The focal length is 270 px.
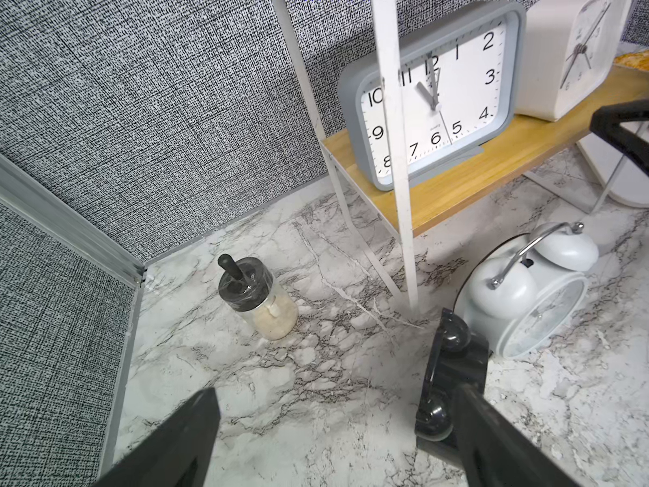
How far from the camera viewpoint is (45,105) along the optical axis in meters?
0.436

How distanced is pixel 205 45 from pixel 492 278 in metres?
0.518

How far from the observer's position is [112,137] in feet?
1.597

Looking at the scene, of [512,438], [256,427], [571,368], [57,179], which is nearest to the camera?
[512,438]

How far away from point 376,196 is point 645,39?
755 mm

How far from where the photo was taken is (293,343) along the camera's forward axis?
14.70 inches

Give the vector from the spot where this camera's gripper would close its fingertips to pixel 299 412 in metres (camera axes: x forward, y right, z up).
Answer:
(0.225, -0.031, -0.135)

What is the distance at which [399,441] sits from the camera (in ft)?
0.904

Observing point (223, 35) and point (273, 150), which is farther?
point (273, 150)

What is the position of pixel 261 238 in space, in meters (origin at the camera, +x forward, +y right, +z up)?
(0.524, -0.119, 0.009)

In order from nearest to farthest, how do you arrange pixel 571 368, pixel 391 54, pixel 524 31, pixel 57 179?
pixel 391 54 → pixel 524 31 → pixel 571 368 → pixel 57 179

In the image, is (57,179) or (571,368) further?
(57,179)

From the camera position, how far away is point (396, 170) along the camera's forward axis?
182mm

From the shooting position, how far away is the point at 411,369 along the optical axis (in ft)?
1.022

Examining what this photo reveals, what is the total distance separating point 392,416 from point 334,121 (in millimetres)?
507

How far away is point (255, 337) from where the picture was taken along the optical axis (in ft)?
1.303

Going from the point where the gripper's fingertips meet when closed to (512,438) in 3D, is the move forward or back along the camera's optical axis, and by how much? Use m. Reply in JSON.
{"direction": "back", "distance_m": 0.028}

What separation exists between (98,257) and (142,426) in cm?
35.5

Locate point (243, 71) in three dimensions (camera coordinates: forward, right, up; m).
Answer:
(0.484, -0.142, 0.281)

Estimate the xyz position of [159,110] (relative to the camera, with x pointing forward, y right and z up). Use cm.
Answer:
(48.4, -28.7, 21.6)

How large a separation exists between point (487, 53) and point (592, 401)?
1.015ft

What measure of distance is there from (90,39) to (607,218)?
75.3cm

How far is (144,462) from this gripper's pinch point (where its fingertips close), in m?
0.054

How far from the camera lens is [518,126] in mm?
261

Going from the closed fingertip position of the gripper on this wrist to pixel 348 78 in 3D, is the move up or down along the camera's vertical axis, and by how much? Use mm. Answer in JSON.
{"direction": "up", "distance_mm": 171}

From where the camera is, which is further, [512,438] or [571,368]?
[571,368]

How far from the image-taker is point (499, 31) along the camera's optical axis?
0.206 m
